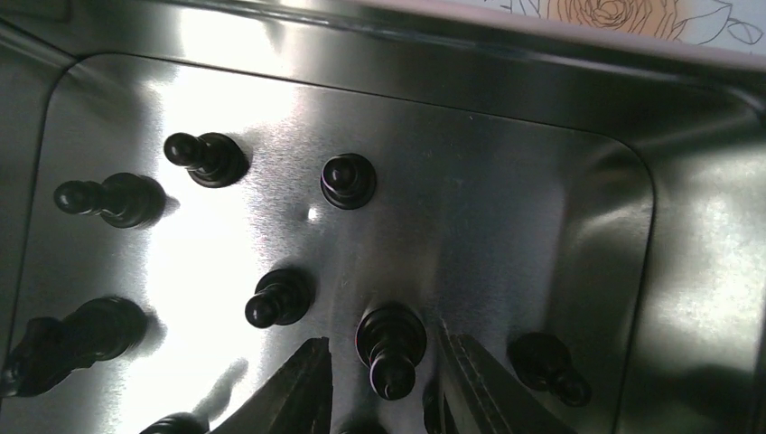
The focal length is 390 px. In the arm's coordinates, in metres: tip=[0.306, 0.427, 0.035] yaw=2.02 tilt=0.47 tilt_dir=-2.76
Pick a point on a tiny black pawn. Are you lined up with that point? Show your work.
Tiny black pawn: pixel (277, 305)
Going straight down, the gripper lands at: (392, 358)
Error right in the image ~ -0.028 m
Error up in the image ~ 0.013 m
Image right, in the arm's axes = (cos(yaw), sin(yaw)) = (cos(2.02), sin(2.02)) = (-0.434, 0.901)
Image up, in the arm's axes = (-sin(yaw), cos(yaw)) = (-0.901, -0.434)
Move = error right * image right + error up * image up = -0.028 * (-0.434, 0.901) + 0.013 * (-0.901, -0.434) = (0.000, -0.031) m
Goal = tip + move = (0.306, 0.427) + (0.000, -0.031) = (0.306, 0.396) m
Distance to move = sqrt(0.000**2 + (-0.031)**2) = 0.031 m
Lined up (within 0.02 m)? 0.031 >= 0.02, so no
